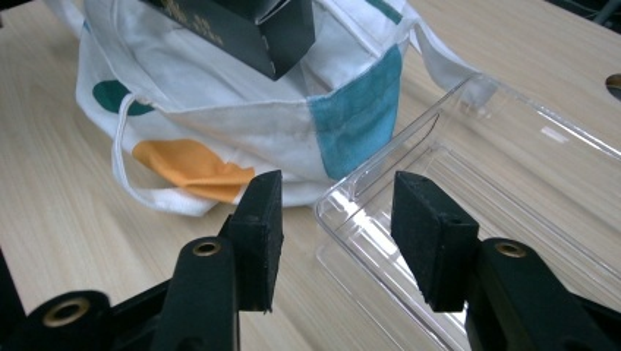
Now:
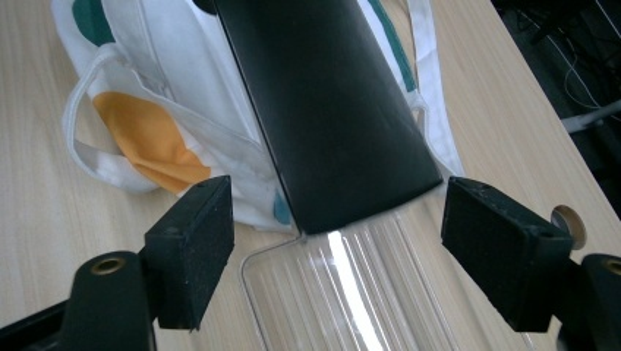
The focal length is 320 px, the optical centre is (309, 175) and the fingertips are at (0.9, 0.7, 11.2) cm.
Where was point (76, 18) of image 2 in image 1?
[98, 100]
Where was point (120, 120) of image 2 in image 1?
[160, 159]
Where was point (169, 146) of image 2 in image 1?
[209, 167]
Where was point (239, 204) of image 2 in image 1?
[291, 187]
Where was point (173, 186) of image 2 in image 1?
[227, 194]
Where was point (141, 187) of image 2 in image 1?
[199, 208]
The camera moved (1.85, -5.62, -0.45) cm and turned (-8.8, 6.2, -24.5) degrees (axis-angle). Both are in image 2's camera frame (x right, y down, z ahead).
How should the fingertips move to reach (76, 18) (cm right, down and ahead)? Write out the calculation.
Match in image 1: (98, 100)
Lens distortion: small
With the camera's turn undone = (98, 100) rotated by (8.8, -6.2, 24.5) degrees = (98, -65)
Disparity in y = -65 - 18 = -83 px
Pixels from centre = -65 - 175 = -240 px
Depth = (focal length * move down - pixels from centre * move ahead) / disparity = (320 * (-5.62) - (-240) * (-0.45)) / (-83) = (-1798.4 - 108) / (-83) = -1906.4 / (-83) = 23.0 cm
Right of the camera ~ -17.0 cm
Down from the camera ~ -11.4 cm
Offset = (right, down, depth) - fingertips = (-17.0, -11.4, 23.0) - (0.9, 0.7, 11.2) = (-17.9, -12.1, 11.8) cm
Between the fingers? no
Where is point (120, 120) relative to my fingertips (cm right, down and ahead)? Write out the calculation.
Match in image 1: (160, 159)
Lens distortion: small
With the camera's turn undone = (160, 159) rotated by (8.8, -6.2, 24.5) degrees = (143, 33)
Disparity in y = 33 - 120 = -87 px
Pixels from centre = 33 - 175 = -142 px
Depth = (focal length * move down - pixels from centre * move ahead) / disparity = (320 * (-5.62) - (-142) * (-0.45)) / (-87) = (-1798.4 - 63.9) / (-87) = -1862.3 / (-87) = 21.4 cm
Right of the camera ~ -12.8 cm
Down from the camera ~ -3.7 cm
Offset = (right, down, depth) - fingertips = (-12.8, -3.7, 21.4) - (0.9, 0.7, 11.2) = (-13.7, -4.4, 10.2) cm
Between the fingers? no
